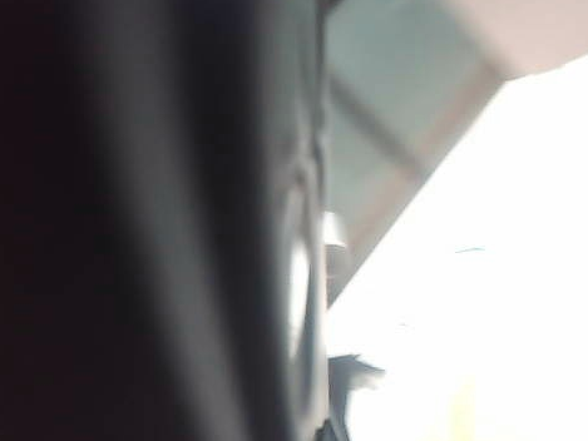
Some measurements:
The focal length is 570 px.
How far is the point at (538, 189) to the point at (443, 332) (centimeters)? Just the number. -> 22.6
does the point at (443, 332) exceed 48 centimeters in distance from the camera
Return a boolean. -> true
Report the depth value at the point at (538, 189). In centimeters, please. Just the number. -> 70.8
Compared with the point at (469, 148), is the point at (379, 436) closer to the camera? Return a boolean. -> true
Can you tell me which is farther away, the point at (399, 9) or the point at (546, 380)? -> point at (399, 9)
